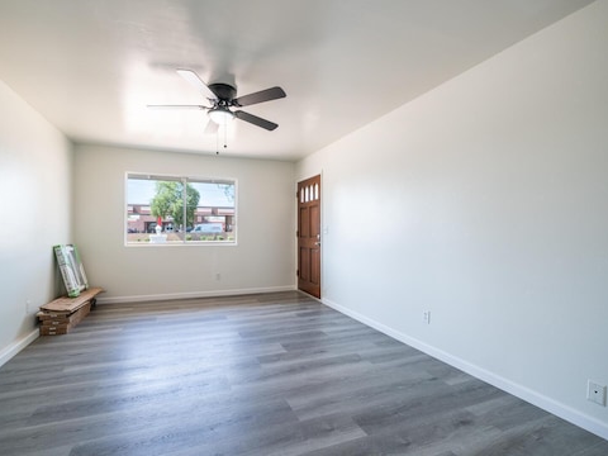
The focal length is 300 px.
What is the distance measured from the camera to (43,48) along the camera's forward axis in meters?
2.10

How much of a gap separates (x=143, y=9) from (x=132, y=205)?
12.5ft

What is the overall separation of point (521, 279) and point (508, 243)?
10.7 inches

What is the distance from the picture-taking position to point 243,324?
12.3 feet

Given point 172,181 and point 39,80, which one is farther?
point 172,181

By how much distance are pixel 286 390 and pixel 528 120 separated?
265cm

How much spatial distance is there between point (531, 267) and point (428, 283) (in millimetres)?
925

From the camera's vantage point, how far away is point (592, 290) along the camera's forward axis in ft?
6.52

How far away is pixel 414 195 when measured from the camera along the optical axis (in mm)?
3255

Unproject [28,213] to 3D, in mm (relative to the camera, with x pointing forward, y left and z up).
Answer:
(3059, 3044, 161)

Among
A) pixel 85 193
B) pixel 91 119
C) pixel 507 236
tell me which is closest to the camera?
pixel 507 236

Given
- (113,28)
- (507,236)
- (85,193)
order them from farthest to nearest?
(85,193)
(507,236)
(113,28)

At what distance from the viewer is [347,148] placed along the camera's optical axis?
14.5 ft

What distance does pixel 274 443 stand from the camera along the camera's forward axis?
1702mm

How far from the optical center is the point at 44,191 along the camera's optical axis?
3461mm

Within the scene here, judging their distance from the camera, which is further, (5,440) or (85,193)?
(85,193)

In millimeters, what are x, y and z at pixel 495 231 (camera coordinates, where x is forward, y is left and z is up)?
(2510, -1501, -25)

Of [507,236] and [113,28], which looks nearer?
[113,28]

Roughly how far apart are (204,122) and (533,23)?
3.19 m

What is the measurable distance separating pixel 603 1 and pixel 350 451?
118 inches

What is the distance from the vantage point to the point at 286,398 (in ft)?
7.11

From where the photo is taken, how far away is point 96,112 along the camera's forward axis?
3.27 metres

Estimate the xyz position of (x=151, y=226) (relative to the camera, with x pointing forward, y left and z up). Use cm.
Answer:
(504, 269, 3)
